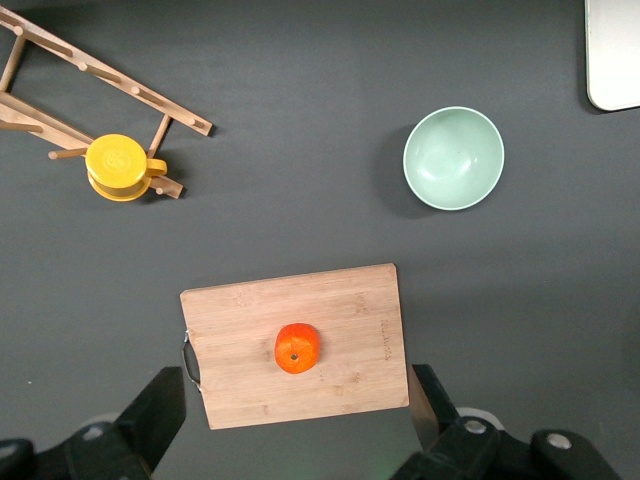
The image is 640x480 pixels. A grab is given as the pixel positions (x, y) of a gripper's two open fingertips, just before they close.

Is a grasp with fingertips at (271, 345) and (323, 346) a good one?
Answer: Yes

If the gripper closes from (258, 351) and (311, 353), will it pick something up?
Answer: No

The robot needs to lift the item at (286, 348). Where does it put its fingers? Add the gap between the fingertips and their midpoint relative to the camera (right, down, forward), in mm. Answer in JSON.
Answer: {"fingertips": [[269, 342], [325, 350]], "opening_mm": 84, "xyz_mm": [-38, 152, 577]}

